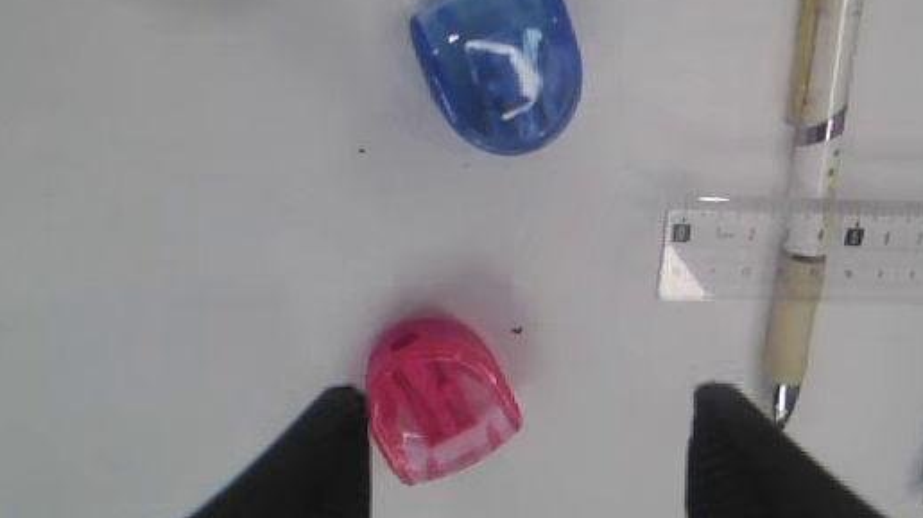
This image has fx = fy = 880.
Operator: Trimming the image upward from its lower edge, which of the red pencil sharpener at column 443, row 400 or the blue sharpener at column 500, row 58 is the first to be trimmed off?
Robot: the red pencil sharpener
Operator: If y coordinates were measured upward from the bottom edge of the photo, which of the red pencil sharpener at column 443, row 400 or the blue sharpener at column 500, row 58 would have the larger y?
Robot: the blue sharpener
